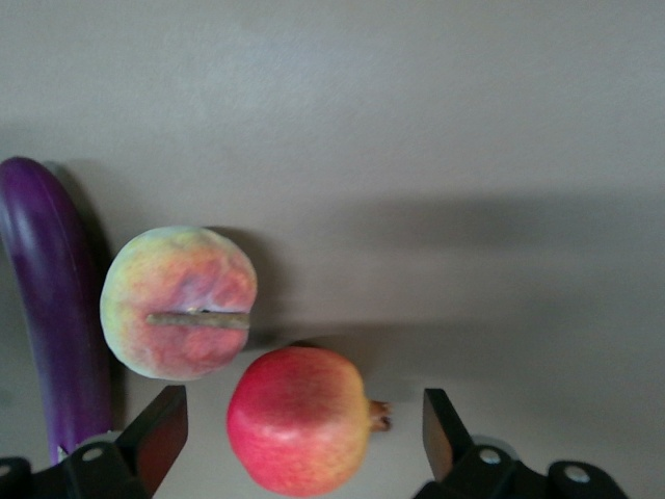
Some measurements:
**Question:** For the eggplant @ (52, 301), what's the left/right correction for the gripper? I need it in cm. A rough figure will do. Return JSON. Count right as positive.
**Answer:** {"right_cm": -15}

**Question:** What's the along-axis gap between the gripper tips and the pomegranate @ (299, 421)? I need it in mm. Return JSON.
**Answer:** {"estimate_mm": 22}

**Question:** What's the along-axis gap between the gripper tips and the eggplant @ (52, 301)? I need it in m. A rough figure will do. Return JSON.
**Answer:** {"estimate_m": 0.07}

